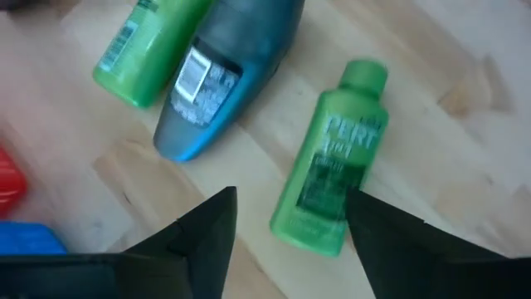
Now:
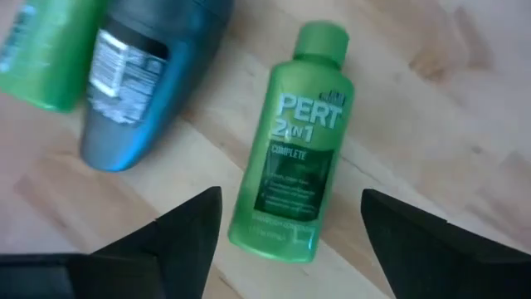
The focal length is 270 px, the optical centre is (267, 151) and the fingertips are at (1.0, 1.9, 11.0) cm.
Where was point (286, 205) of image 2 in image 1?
[322, 207]
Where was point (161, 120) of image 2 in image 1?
[223, 125]
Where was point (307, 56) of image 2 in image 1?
[352, 87]
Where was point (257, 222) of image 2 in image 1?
[297, 217]
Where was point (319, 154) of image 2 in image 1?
[354, 169]
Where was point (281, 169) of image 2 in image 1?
[321, 177]
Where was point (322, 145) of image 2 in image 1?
[357, 161]
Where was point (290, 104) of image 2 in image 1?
[335, 125]
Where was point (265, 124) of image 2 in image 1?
[311, 139]
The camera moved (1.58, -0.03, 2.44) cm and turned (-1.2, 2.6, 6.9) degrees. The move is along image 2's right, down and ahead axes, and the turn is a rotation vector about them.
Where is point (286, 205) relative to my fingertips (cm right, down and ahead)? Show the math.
Same point in image 1: (322, 207)
Lens distortion: small
Without the rotation = (322, 207) rotated by (1.2, -2.6, -6.9) degrees = (315, 195)
Disparity in x = 315 - 286 = 29 px
Pixels from centre = 315 - 267 = 48 px
Depth = (focal length · move right - pixels from centre · move ahead) / disparity = (270 · 1.58 - 48 · 2.44) / 29 = (426.6 - 117.12) / 29 = 309.48 / 29 = 10.7 cm
Right of the camera = (x - centre x) · depth / focal length = (286 - 267) · 10.7 / 270 = 0.8 cm
Down from the camera = (y - centre y) · depth / focal length = (205 - 151) · 10.7 / 270 = 2.1 cm
Offset = (right, down, depth) - fingertips = (0.8, 2.1, 10.7) - (1.0, 1.9, 11.0) = (-0.2, 0.2, -0.3) cm
Between the fingers? yes
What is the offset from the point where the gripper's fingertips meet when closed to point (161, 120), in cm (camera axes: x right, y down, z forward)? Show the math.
Same point in image 1: (223, 125)
Lens distortion: small
Without the rotation = (223, 125) rotated by (1.2, -2.6, -6.9) degrees = (207, 125)
Disparity in x = 207 - 161 = 46 px
Pixels from centre = 207 - 267 = -60 px
Depth = (focal length · move right - pixels from centre · move ahead) / disparity = (270 · 1.58 - (-60) · 2.44) / 46 = (426.6 - (-146.4)) / 46 = 573 / 46 = 12.5 cm
Right of the camera = (x - centre x) · depth / focal length = (161 - 267) · 12.5 / 270 = -4.9 cm
Down from the camera = (y - centre y) · depth / focal length = (120 - 151) · 12.5 / 270 = -1.4 cm
Offset = (right, down, depth) - fingertips = (-4.9, -1.4, 12.5) - (1.0, 1.9, 11.0) = (-5.9, -3.3, 1.5) cm
Between the fingers? no
